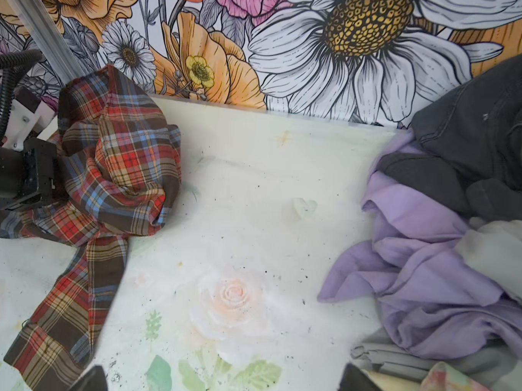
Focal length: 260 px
<question>Lining up with the cloth at pixel x=116, y=141 — what's the left/right and up/down move for the gripper? In metres, please. Round it.</question>
<answer>Left 0.14 m; up 0.03 m</answer>
<question>Tell me how much farther the gripper must advance to line up with the cloth at pixel x=116, y=141. In metres, please. Round it.</question>
<answer>0.29 m</answer>
